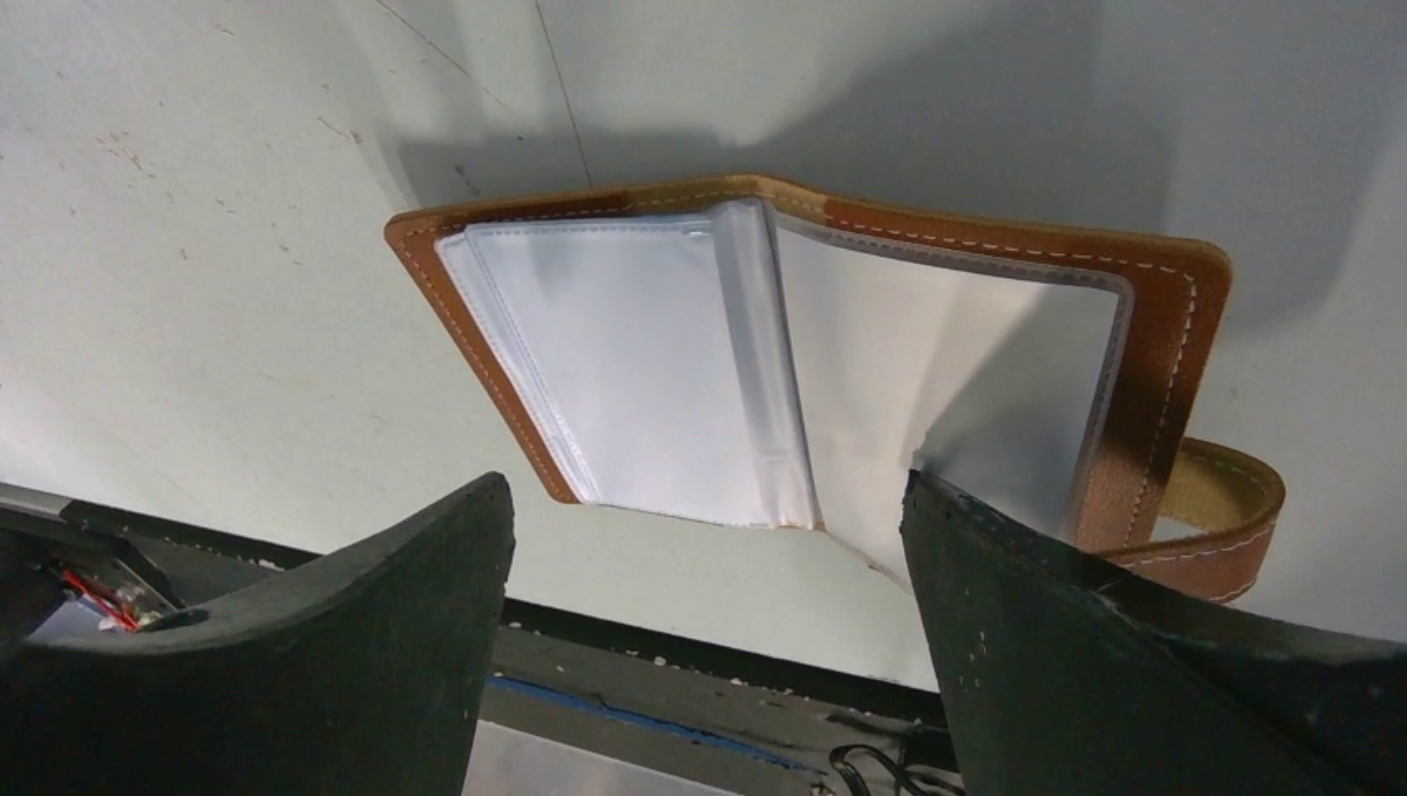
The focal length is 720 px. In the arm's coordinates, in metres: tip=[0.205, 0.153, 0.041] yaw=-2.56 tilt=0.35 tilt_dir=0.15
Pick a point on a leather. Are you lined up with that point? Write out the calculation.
Leather: pixel (1175, 269)
Going straight down, the gripper lands at: (737, 414)
Error right in the picture ≈ 0.065 m
Error up in the picture ≈ 0.061 m
Picture right, in the arm's axes = (cos(yaw), sin(yaw)) = (cos(-2.56), sin(-2.56)) = (-0.836, -0.549)
Picture up, in the arm's axes = (-sin(yaw), cos(yaw)) = (0.549, -0.836)
Move = error right × picture right + error up × picture up = 0.065 × (-0.836, -0.549) + 0.061 × (0.549, -0.836) = (-0.021, -0.087) m
New position = tip + move = (0.205, 0.153) + (-0.021, -0.087) = (0.184, 0.066) m
Length of the move = √((-0.021)² + (-0.087)²) = 0.089 m
Lined up (within 0.02 m)? 0.089 ≥ 0.02, so no
